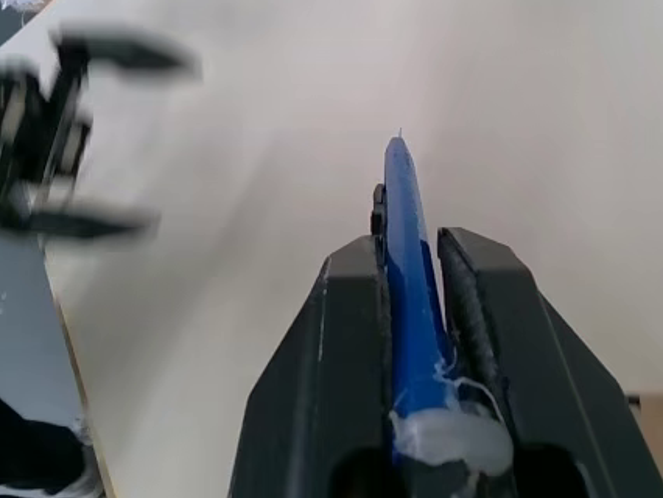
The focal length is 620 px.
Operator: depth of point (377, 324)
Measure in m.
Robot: roughly 0.069 m
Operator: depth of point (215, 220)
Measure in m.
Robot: roughly 0.331 m
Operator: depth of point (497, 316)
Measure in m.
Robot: roughly 0.068 m
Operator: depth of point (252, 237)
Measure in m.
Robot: roughly 0.312 m
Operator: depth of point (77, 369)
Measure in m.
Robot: roughly 0.349 m
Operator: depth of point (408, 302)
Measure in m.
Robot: roughly 0.072 m
